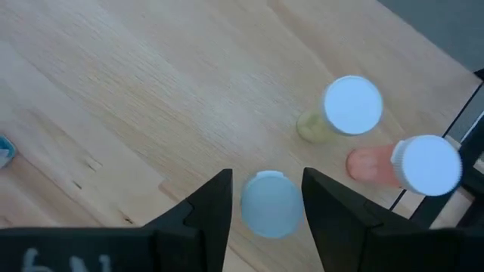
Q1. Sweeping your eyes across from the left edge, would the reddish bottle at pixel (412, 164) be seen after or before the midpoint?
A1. after

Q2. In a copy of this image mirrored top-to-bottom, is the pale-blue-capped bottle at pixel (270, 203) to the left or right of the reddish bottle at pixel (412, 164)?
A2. left

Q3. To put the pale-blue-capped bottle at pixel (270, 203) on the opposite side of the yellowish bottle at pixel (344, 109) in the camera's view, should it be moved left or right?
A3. right

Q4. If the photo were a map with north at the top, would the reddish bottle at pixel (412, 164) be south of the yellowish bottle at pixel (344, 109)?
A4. yes

